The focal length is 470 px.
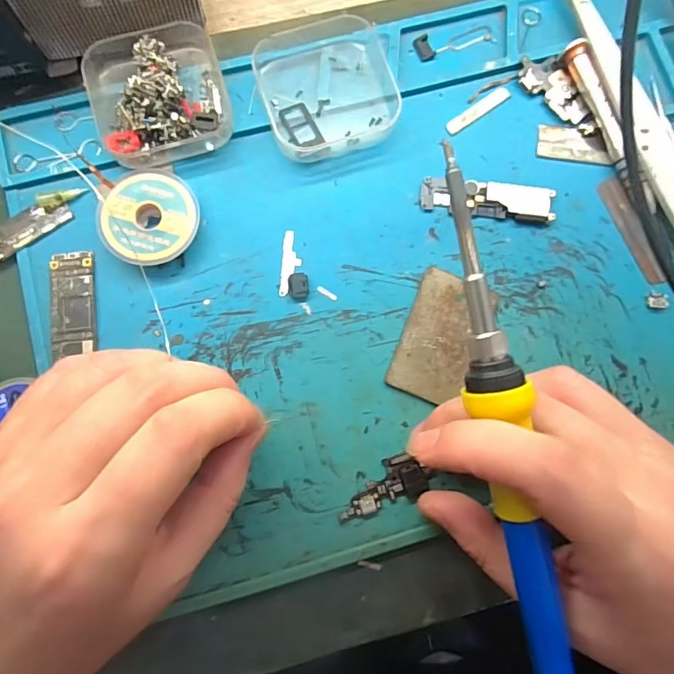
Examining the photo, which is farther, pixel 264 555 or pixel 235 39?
pixel 235 39

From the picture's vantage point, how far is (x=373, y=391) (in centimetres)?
22.0

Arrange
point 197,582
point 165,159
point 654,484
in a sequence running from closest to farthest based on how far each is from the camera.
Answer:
point 654,484 < point 197,582 < point 165,159

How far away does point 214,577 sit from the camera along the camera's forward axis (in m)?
0.20

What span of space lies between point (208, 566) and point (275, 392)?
0.08 meters

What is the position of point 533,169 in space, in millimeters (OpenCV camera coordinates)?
(98, -84, 239)

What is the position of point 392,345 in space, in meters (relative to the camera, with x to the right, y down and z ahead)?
(0.026, 0.004, 0.223)

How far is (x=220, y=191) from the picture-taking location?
228 mm

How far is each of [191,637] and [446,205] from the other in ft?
0.74

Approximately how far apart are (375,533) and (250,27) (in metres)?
0.26

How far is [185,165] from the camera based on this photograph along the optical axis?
226 mm

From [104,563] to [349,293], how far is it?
146mm

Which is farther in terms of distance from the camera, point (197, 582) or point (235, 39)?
point (235, 39)

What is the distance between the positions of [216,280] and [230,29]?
139mm

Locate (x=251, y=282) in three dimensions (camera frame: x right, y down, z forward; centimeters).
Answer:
(-4.1, -2.6, 22.4)

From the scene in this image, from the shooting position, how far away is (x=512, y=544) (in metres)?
0.17

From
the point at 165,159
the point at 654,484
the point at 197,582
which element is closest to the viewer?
the point at 654,484

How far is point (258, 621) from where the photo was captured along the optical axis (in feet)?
0.67

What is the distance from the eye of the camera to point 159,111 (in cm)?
21.2

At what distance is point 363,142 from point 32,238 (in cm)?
16.6

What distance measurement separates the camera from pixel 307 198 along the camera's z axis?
0.23 metres

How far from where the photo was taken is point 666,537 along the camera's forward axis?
0.14 metres
